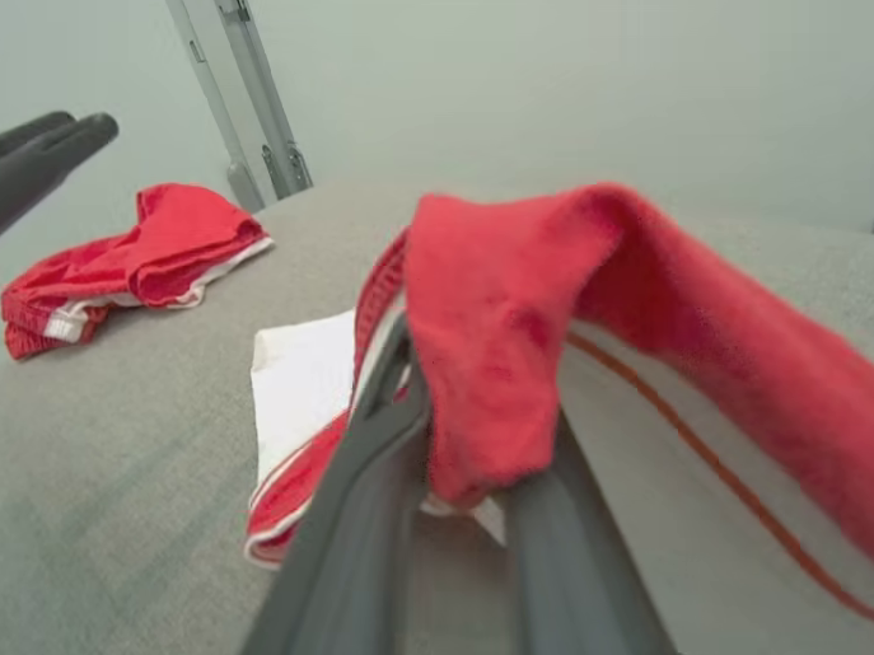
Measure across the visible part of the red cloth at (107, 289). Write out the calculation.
Real size ≈ 19.1 cm
Edge pixels: (13, 355), (230, 204)
Apparent size = √((230 - 13)² + (355 - 204)²) = 264 px
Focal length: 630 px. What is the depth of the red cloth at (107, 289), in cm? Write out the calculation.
Depth = focal length × real size / apparent size = 630 × 19.1 / 264 = 45.6 cm
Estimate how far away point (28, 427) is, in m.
0.382
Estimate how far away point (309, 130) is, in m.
1.147
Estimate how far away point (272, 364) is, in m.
0.360
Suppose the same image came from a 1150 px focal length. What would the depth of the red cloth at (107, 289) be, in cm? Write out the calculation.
Depth = focal length × real size / apparent size = 1150 × 19.1 / 264 = 83.2 cm
